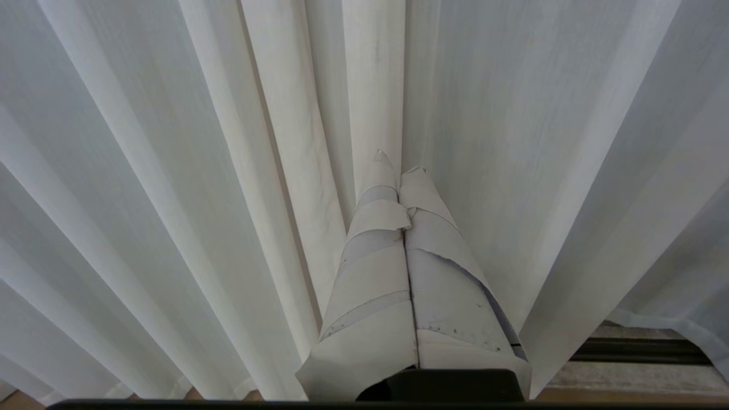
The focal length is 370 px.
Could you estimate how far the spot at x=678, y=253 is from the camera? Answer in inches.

29.9 in

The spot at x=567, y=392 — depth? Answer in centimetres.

87.9 cm

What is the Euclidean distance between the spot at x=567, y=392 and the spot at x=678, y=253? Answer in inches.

15.9 in

